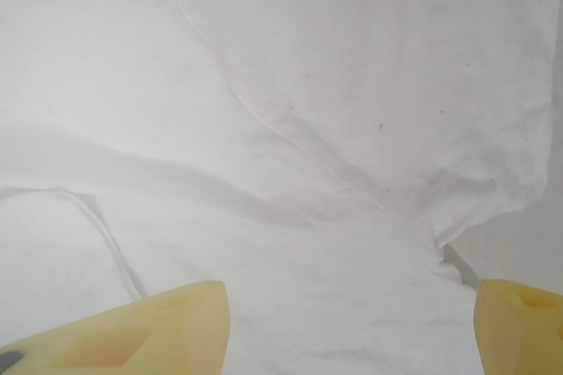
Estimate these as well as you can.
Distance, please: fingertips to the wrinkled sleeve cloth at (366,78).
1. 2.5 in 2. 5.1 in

2

